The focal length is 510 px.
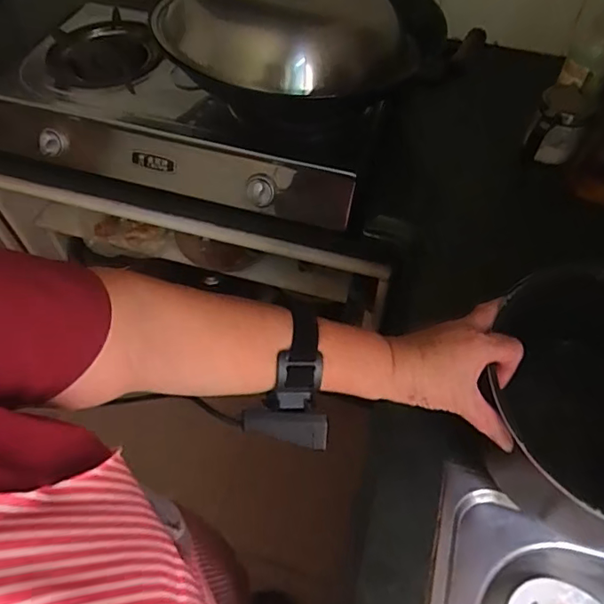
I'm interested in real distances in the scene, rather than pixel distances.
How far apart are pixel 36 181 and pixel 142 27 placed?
37.7 cm

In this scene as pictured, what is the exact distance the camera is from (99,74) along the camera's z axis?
883 mm

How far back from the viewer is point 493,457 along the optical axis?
20.74 inches

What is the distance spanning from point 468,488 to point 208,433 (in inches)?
41.59

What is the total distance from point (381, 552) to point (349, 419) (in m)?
0.961

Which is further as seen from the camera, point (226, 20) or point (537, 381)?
point (226, 20)

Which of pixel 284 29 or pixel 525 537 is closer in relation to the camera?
pixel 525 537

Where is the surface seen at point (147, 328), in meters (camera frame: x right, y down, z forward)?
(-0.108, 0.016, 0.358)

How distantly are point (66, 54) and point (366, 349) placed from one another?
35.30 inches

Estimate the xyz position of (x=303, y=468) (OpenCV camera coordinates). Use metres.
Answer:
(0.003, 0.452, 1.484)

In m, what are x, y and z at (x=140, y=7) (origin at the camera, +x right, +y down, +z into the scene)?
(-0.337, -0.615, 0.989)

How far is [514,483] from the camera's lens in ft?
1.696

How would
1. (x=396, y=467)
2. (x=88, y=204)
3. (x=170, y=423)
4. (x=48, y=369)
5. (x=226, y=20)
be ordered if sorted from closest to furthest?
1. (x=48, y=369)
2. (x=396, y=467)
3. (x=226, y=20)
4. (x=88, y=204)
5. (x=170, y=423)

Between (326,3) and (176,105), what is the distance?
0.352 m

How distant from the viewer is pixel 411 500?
0.528m

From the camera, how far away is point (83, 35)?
0.956 meters

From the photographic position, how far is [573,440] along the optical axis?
1.975 feet

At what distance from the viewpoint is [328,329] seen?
412 millimetres

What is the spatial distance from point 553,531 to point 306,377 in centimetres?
30.8

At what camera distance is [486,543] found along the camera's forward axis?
0.517 m

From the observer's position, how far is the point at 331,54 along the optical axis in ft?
2.248

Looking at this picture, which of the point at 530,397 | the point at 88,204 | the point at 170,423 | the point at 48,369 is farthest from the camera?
the point at 170,423
